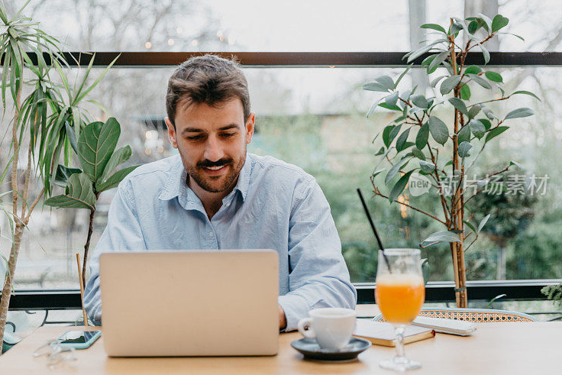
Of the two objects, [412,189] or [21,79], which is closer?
[21,79]

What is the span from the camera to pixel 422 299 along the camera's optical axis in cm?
114

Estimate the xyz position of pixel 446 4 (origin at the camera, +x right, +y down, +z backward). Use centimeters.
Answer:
(83, -92, -294)

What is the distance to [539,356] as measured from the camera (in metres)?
1.19

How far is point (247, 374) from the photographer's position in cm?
105

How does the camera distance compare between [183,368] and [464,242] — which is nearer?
[183,368]

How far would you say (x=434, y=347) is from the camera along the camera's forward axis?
1242 millimetres

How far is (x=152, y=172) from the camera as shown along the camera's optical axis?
6.48 feet

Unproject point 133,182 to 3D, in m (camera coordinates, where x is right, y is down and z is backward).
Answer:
(-0.49, -0.02, -1.94)

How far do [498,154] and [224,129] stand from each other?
1.62 m

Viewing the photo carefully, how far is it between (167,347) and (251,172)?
92 centimetres

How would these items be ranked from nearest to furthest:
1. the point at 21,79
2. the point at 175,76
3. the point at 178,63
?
the point at 175,76
the point at 21,79
the point at 178,63

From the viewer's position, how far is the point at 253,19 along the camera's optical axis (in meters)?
2.88

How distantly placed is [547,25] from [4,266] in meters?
2.88

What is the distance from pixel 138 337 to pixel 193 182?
2.71 ft

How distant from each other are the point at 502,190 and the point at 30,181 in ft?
7.44

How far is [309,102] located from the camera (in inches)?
113

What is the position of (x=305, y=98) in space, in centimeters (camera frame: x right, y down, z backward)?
(12, -43, -286)

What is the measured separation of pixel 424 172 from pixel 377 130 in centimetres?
48

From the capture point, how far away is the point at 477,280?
2.85 metres

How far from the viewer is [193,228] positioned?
186 cm

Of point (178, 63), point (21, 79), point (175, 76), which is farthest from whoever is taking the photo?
point (178, 63)
